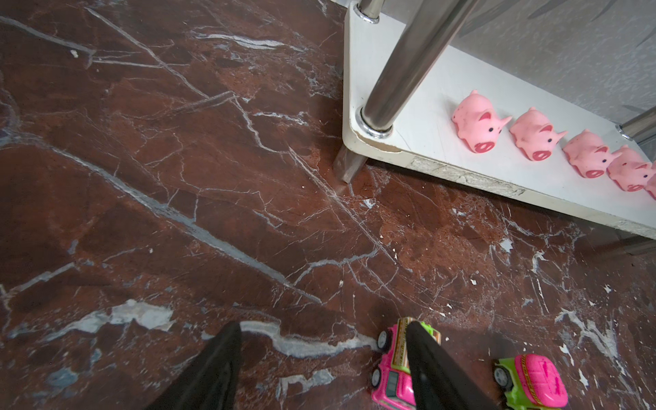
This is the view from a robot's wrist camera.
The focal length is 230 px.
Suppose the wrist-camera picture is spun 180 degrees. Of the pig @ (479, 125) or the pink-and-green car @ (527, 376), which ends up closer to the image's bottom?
The pig.
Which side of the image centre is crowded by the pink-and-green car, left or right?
Right.
